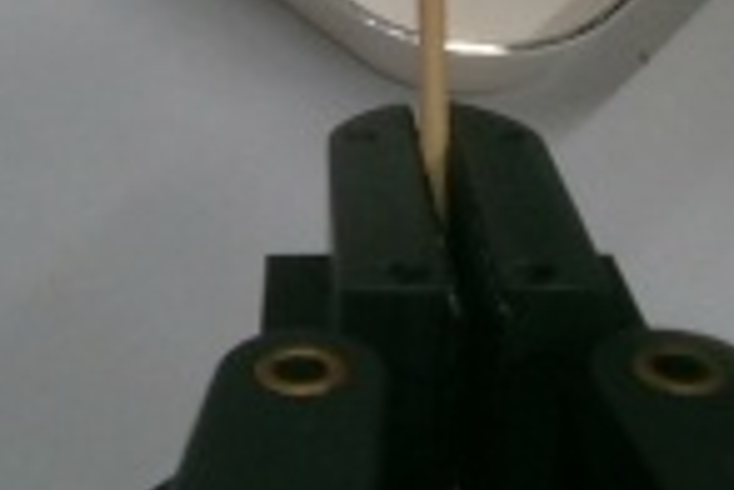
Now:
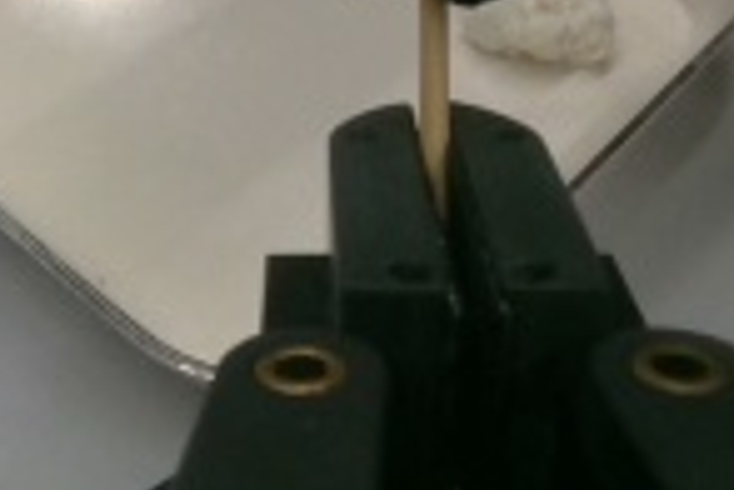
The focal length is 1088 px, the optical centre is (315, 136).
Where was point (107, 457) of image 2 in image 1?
[303, 120]
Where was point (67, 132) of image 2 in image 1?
out of view
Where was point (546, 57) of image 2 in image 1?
out of view
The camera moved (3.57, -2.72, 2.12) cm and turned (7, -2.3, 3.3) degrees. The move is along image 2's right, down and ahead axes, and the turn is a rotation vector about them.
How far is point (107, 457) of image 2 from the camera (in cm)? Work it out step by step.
In image 1: (303, 120)
Lens distortion: small
Without the rotation = (303, 120) rotated by (-7, 2.3, -3.3) degrees = (350, 253)
Parallax in x = 350 − 107 = 243 px
Pixels from centre = 350 − 315 = 35 px
Depth = (focal length × move right − pixels from centre × move ahead) ÷ parallax = (1088 × 3.57 − 35 × 2.12) ÷ 243 = (3884.16 − 74.2) ÷ 243 = 3809.96 ÷ 243 = 15.7 cm
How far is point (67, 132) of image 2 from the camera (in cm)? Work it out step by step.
In image 1: out of view, so can't triangulate
Depth by eye ≈ 19.9 cm
